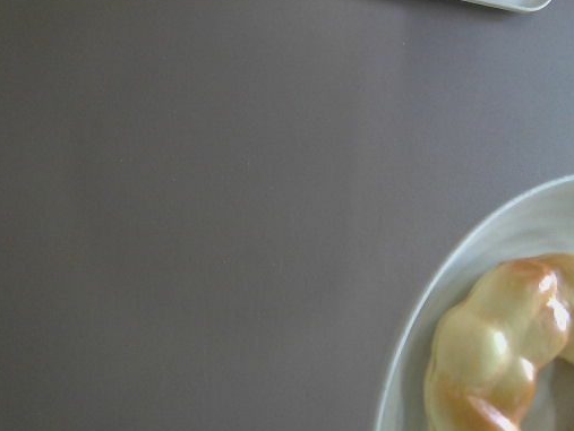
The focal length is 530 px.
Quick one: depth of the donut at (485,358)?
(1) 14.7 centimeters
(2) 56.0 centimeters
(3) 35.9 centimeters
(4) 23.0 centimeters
1
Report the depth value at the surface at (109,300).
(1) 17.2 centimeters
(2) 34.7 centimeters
2
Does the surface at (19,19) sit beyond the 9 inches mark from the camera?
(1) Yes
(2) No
1
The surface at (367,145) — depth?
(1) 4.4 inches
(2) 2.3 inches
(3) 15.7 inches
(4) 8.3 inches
3
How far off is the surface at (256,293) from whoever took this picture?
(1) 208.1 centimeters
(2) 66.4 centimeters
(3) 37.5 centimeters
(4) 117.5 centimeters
3
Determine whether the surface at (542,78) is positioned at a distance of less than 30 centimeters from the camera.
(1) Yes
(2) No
2
